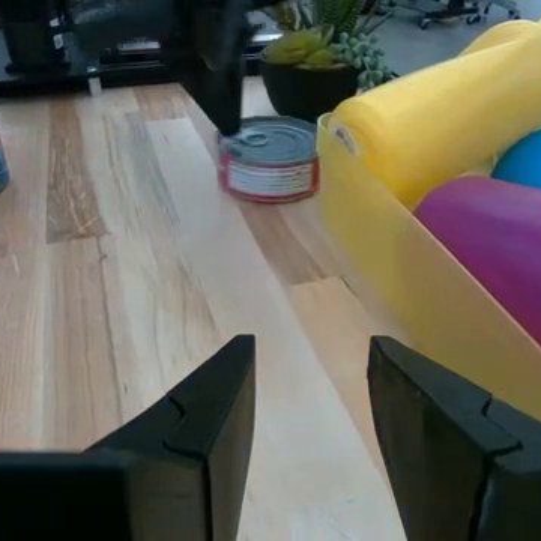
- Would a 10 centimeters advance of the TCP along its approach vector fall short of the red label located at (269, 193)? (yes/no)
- yes
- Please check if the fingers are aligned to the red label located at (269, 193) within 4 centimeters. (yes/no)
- yes
